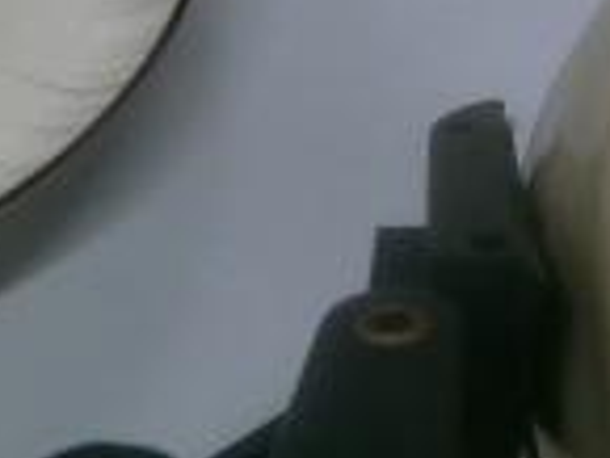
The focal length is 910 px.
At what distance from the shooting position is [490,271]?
7.2 cm

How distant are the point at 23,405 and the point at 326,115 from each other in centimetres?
8.4

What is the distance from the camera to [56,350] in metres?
0.180

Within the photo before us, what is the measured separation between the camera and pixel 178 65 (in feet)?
0.661

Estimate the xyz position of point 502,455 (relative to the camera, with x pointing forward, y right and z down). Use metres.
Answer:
(0.074, 0.016, 0.018)

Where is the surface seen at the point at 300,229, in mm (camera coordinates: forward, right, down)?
(198, 0, 0)

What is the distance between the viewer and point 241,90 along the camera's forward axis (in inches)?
8.02

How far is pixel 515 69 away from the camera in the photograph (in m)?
0.224

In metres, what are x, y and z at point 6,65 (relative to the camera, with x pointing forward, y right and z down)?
(0.184, -0.057, -0.032)

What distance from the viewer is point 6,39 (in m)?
0.186

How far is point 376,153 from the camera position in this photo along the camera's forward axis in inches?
8.19

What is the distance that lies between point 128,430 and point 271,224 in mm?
48

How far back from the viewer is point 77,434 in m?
0.177

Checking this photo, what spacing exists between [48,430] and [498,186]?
0.118 m

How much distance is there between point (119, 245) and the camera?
188 mm

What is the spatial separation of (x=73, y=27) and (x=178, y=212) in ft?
0.138
